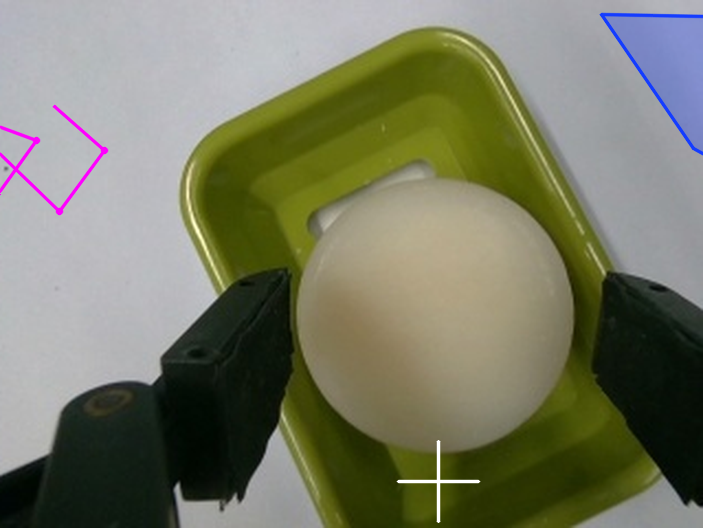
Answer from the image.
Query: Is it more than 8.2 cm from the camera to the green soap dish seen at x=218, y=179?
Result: yes
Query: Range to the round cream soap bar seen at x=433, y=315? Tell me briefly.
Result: The camera is 10.3 cm from the round cream soap bar seen at x=433, y=315.
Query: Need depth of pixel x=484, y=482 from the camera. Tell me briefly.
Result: The camera is 12.7 cm from pixel x=484, y=482.
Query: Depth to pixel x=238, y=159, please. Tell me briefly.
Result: That's 13.0 cm.
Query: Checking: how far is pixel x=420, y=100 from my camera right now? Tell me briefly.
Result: It's about 13.6 cm away.
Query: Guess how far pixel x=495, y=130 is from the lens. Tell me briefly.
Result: Looks like 12.3 cm.
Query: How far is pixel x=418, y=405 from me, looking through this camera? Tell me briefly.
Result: Roughly 10.3 cm from the viewpoint.
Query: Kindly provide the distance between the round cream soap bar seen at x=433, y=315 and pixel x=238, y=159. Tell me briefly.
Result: Around 6.8 cm.
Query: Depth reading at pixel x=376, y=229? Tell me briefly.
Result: Estimated at 10.7 cm.
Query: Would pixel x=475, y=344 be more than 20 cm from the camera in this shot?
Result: no
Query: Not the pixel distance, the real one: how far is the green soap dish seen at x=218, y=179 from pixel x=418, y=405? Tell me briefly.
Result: They're about 7.7 cm apart.
